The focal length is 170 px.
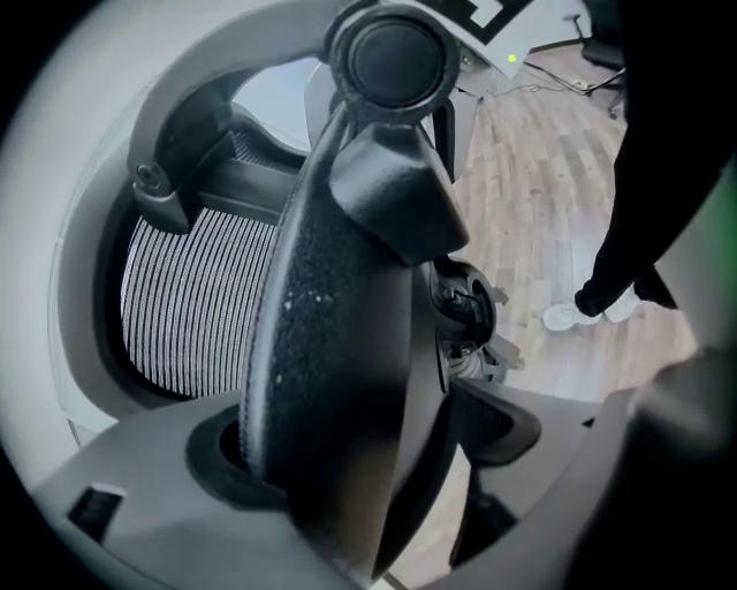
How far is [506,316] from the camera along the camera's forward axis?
2.466ft

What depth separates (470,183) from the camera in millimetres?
1063

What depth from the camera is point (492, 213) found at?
906mm

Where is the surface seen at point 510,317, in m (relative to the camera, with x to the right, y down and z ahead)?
(0.714, 0.113, 0.731)

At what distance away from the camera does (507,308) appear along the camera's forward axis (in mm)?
756

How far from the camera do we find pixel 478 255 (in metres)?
0.934

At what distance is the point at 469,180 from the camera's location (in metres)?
1.075

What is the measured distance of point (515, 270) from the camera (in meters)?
0.756

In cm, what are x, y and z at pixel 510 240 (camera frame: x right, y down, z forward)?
(79.8, -31.0, 79.7)

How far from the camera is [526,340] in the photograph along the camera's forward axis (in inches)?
25.41

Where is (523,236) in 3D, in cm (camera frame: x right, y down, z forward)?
(84.8, -32.1, 74.4)

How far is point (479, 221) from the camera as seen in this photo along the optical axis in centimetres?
96.6
